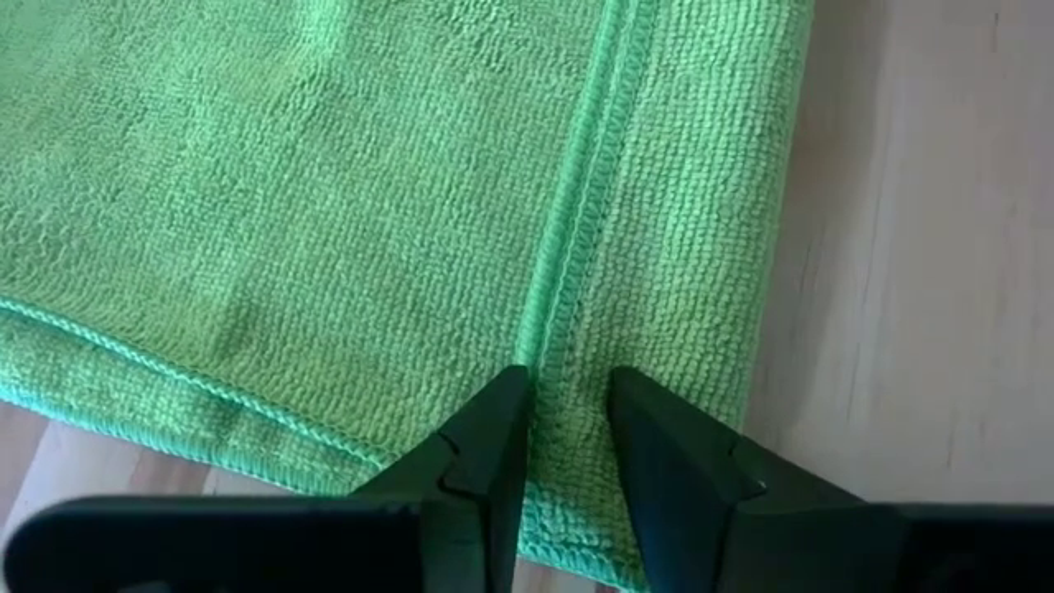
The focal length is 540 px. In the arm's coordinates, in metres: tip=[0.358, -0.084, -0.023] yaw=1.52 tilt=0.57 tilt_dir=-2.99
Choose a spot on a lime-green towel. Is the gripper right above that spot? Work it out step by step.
Lime-green towel: at (356, 200)
Spot straight below the gripper: (580, 394)
Gap right in the picture ≈ -0.052 m
Gap up in the picture ≈ 0.045 m
Picture right, in the arm's axes = (cos(yaw), sin(yaw)) = (cos(1.52), sin(1.52)) = (0.051, 0.999)
Picture up, in the arm's axes = (-sin(yaw), cos(yaw)) = (-0.999, 0.051)
Move = gap right × picture right + gap up × picture up = -0.052 × (0.051, 0.999) + 0.045 × (-0.999, 0.051) = (-0.048, -0.050) m
Target = tip + move = (0.358, -0.084) + (-0.048, -0.050) = (0.310, -0.134) m
Distance to move = √((-0.048)² + (-0.050)²) = 0.069 m
Lined up (within 0.02 m)? 0.069 ≥ 0.02, so no
